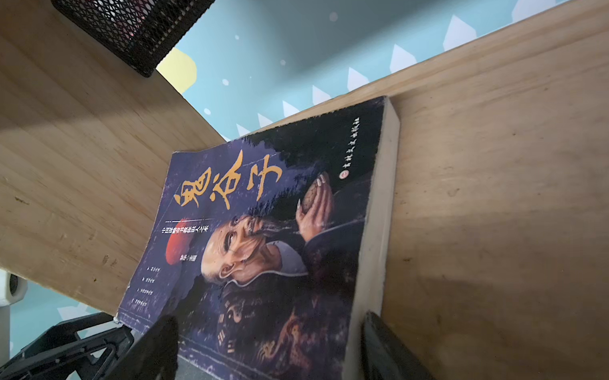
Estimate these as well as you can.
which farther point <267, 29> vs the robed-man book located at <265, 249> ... point <267, 29>
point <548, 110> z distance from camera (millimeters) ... 125
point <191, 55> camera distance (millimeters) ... 416
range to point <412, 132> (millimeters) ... 160
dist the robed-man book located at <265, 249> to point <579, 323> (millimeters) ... 106
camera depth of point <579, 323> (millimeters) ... 86
